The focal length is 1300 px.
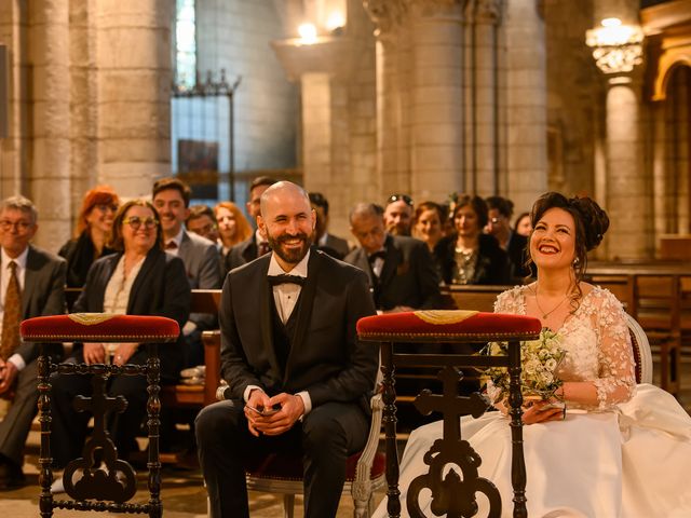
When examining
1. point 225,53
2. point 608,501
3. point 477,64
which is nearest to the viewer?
point 608,501

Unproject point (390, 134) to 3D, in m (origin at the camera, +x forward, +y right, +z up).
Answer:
(16.56, 0.57, 1.58)

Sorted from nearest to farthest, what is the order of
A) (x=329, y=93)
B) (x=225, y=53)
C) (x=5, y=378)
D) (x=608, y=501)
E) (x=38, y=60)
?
(x=608, y=501)
(x=5, y=378)
(x=38, y=60)
(x=329, y=93)
(x=225, y=53)

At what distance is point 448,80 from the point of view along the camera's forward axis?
49.8 ft

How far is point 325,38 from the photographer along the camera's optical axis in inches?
805

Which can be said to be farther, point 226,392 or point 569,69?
point 569,69

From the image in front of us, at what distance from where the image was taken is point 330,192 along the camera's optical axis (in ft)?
70.3

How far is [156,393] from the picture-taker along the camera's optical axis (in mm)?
4703

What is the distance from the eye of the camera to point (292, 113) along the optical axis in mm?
32188

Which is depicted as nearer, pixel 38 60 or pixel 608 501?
pixel 608 501

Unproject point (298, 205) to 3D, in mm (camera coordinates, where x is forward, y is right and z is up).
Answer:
(5074, -183, 208)

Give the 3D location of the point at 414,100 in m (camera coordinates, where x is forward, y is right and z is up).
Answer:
(15.34, 0.81, 1.86)

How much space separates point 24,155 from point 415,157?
6398 mm

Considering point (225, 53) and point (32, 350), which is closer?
point (32, 350)

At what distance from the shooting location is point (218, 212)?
1099cm

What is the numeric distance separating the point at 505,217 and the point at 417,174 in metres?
3.83

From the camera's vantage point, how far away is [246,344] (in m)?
5.24

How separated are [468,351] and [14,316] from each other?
9.68 ft

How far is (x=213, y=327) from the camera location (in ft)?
27.2

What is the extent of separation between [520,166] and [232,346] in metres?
11.1

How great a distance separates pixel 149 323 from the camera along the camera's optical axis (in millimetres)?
4711

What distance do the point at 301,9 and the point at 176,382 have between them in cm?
1417

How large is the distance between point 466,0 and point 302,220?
10.6 m
